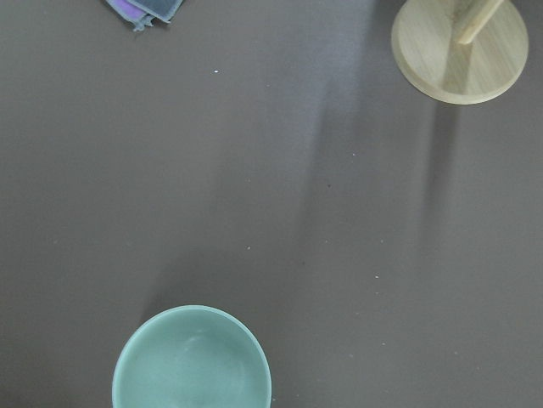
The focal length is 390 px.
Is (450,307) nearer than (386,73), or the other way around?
(450,307)

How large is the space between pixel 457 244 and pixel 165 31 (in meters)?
0.403

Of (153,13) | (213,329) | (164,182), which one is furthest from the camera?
(153,13)

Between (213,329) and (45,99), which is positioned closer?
(213,329)

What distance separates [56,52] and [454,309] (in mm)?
522

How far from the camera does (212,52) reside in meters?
0.453

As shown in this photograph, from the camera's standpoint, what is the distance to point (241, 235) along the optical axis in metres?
0.410

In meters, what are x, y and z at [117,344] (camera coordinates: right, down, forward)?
(-0.155, 0.142, 0.392)

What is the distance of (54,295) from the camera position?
403 millimetres

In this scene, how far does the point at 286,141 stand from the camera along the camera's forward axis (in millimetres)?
429

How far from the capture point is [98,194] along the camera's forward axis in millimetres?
423

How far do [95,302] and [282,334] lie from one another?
0.194 metres

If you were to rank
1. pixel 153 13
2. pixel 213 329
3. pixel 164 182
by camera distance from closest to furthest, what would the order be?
pixel 213 329 < pixel 164 182 < pixel 153 13

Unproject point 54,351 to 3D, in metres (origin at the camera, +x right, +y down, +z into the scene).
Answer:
(-0.218, 0.149, 0.392)

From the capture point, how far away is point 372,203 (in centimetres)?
41.3

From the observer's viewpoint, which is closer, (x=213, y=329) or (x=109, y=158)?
(x=213, y=329)

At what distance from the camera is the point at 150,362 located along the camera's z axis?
366 mm

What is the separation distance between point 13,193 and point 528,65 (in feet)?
1.922

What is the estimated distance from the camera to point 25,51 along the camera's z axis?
46.0 cm

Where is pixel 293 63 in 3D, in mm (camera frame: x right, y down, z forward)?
(24, -159, 448)

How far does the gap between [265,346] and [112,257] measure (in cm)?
18.2

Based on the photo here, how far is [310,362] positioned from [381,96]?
0.292 metres

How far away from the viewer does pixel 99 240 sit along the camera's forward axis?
16.26 inches
